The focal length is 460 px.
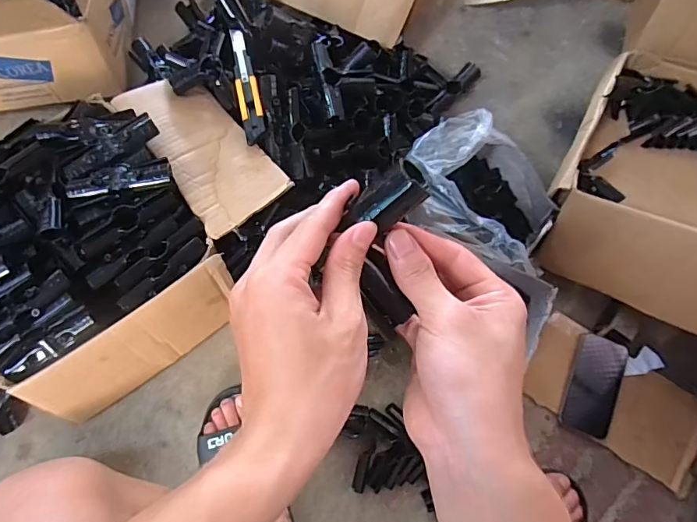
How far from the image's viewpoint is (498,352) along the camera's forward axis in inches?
9.87

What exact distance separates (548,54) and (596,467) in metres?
0.724

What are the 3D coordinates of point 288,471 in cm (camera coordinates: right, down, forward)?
(-2.9, 9.9, 21.2)

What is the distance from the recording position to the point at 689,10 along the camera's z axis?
0.698 metres

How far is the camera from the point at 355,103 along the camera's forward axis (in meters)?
0.695

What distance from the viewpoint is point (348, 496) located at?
0.645 m

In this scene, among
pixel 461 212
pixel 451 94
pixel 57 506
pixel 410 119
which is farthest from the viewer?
pixel 451 94

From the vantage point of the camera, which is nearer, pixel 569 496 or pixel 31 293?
pixel 31 293

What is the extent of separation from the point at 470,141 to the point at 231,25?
403 millimetres

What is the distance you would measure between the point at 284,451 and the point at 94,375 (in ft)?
1.545

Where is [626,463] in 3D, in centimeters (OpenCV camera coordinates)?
(39.8, 29.6, 71.6)

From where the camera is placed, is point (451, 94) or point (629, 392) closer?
point (629, 392)

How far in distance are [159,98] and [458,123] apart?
0.442 meters

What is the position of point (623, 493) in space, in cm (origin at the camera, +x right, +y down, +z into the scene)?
(38.7, 33.3, 70.1)

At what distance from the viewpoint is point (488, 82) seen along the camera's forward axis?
34.59 inches

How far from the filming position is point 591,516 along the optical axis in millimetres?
688

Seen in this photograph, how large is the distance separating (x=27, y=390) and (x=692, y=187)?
3.138 feet

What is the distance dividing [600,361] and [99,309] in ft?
2.359

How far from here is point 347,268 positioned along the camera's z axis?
0.843 feet

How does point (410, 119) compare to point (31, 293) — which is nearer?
point (31, 293)

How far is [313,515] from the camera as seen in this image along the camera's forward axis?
63.6cm

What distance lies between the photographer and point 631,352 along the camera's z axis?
0.753 metres

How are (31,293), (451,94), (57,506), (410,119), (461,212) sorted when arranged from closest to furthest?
(57,506) → (31,293) → (461,212) → (410,119) → (451,94)
